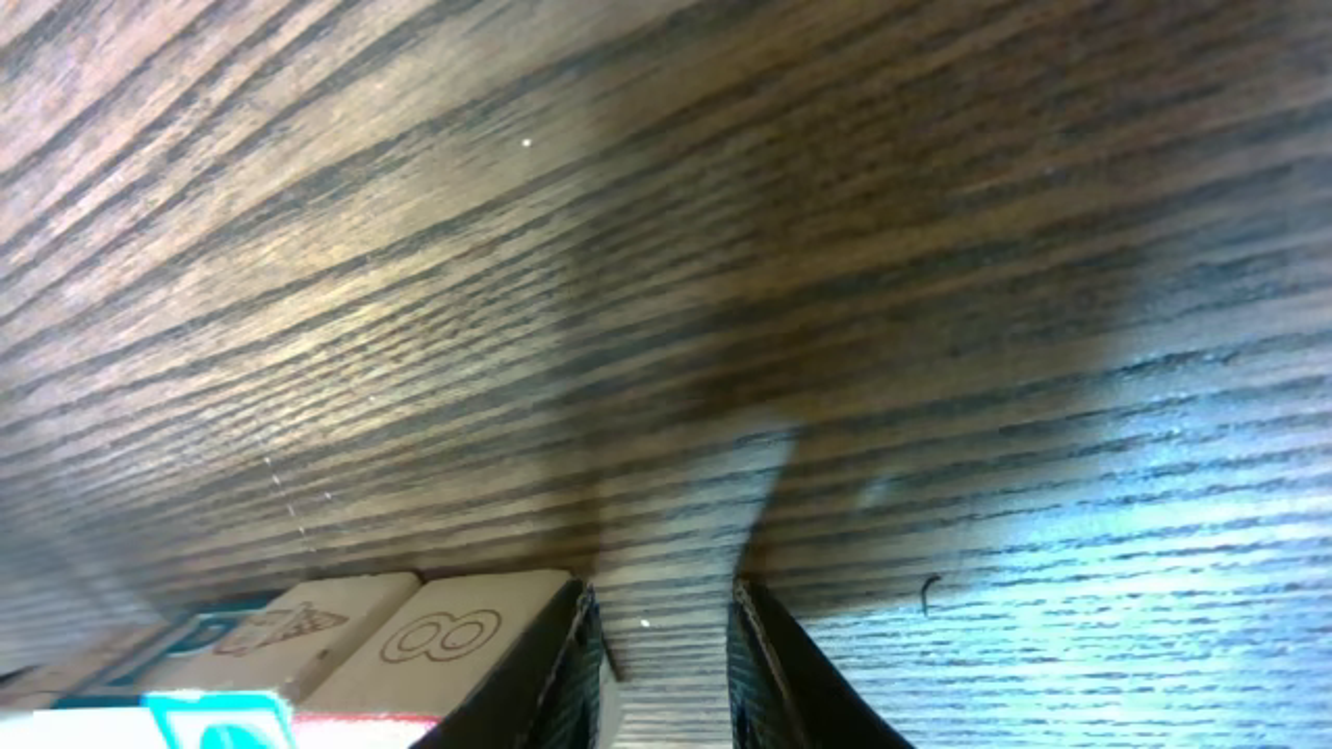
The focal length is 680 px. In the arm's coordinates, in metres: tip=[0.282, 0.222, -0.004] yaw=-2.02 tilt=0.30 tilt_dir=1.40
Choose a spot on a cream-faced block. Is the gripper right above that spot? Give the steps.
Cream-faced block: pixel (419, 666)
Where the gripper would land: (668, 592)
Error right in the picture ≈ -0.029 m
Error up in the picture ≈ -0.002 m
Picture right, in the arm's axes = (cos(yaw), sin(yaw)) = (cos(-2.02), sin(-2.02)) = (-0.434, -0.901)
Picture up, in the arm's axes = (-sin(yaw), cos(yaw)) = (0.901, -0.434)
Move = error right × picture right + error up × picture up = -0.029 × (-0.434, -0.901) + (-0.002) × (0.901, -0.434) = (0.011, 0.027) m
Target = tip + move = (0.282, 0.222) + (0.011, 0.027) = (0.293, 0.249) m
Length of the move = √(0.011² + 0.027²) = 0.029 m
Lined up (within 0.02 m)? 0.029 ≥ 0.02, so no
